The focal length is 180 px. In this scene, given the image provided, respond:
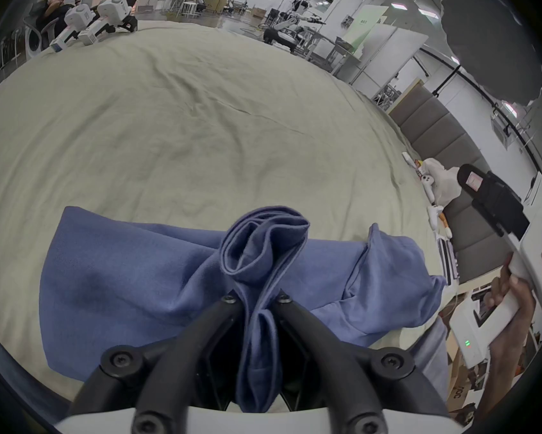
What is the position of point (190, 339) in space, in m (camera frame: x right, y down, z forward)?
(-0.030, 0.047, 0.055)

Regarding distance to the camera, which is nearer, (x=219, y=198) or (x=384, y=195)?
(x=219, y=198)

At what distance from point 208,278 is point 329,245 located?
0.386ft

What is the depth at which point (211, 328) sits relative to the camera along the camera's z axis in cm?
6.3

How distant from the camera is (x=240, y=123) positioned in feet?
0.736

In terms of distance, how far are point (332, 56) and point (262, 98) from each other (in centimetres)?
478.9

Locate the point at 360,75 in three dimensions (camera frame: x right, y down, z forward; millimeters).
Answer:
(1668, -2501, 2363)

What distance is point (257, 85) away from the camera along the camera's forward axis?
30.6 cm

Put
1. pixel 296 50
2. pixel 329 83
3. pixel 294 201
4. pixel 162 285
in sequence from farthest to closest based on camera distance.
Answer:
pixel 296 50 > pixel 329 83 > pixel 294 201 > pixel 162 285

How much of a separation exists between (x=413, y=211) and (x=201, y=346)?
1.761 feet

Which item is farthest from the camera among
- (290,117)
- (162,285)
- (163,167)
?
(290,117)

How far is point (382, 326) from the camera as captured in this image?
15.1 centimetres

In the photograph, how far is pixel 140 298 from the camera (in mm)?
94

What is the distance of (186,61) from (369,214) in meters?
0.459

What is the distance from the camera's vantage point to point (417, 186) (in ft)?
1.758

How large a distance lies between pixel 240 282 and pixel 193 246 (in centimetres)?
4.8

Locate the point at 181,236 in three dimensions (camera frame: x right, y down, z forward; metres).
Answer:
(-0.068, 0.016, 0.127)

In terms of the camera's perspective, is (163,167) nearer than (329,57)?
Yes

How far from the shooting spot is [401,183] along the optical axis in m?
0.427

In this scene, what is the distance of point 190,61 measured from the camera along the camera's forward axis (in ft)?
0.856

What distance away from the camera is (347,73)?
8.828 feet

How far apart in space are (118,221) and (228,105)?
221mm
